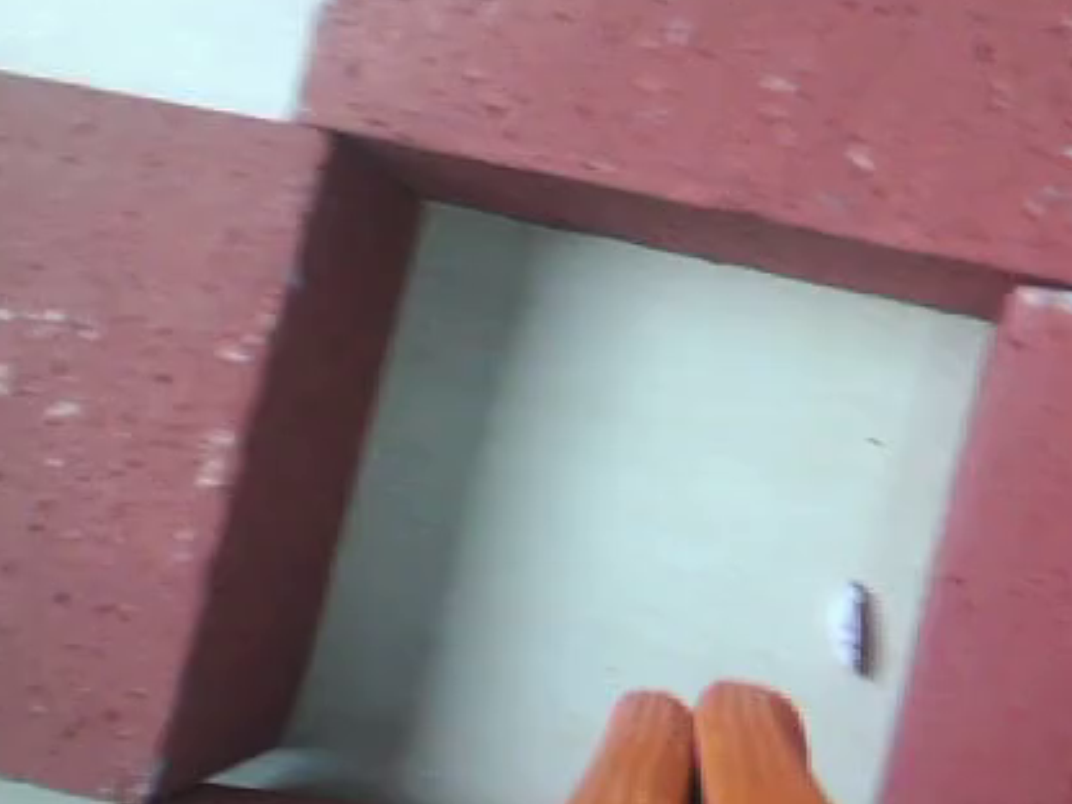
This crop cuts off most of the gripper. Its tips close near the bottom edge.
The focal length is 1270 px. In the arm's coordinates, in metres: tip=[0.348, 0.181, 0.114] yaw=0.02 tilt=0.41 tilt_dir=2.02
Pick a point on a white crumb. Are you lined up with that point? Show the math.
White crumb: pixel (856, 630)
Going straight down, the gripper lands at: (805, 616)
Error right in the image ≈ 0.010 m
Error up in the image ≈ -0.002 m
Image right, in the arm's axes = (cos(yaw), sin(yaw)) = (cos(0.02), sin(0.02)) = (1.000, 0.020)
Image up, in the arm's axes = (-sin(yaw), cos(yaw)) = (-0.020, 1.000)
Move = error right × image right + error up × image up = 0.010 × (1.000, 0.020) + (-0.002) × (-0.020, 1.000) = (0.010, -0.002) m
Target = tip + move = (0.348, 0.181) + (0.010, -0.002) = (0.358, 0.179) m
Distance to move = √(0.010² + (-0.002)²) = 0.010 m
Lined up (within 0.02 m)? 0.010 < 0.02, so yes
